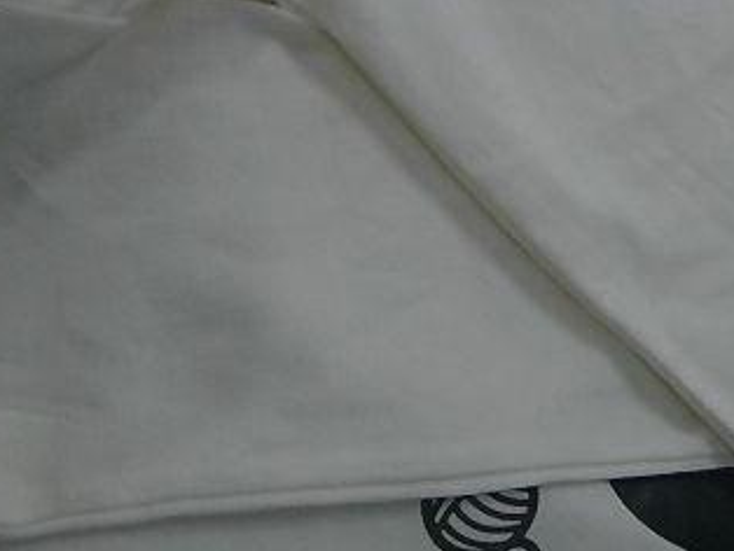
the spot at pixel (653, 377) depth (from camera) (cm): 30.0
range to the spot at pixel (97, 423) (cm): 24.5
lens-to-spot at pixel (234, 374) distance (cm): 25.7
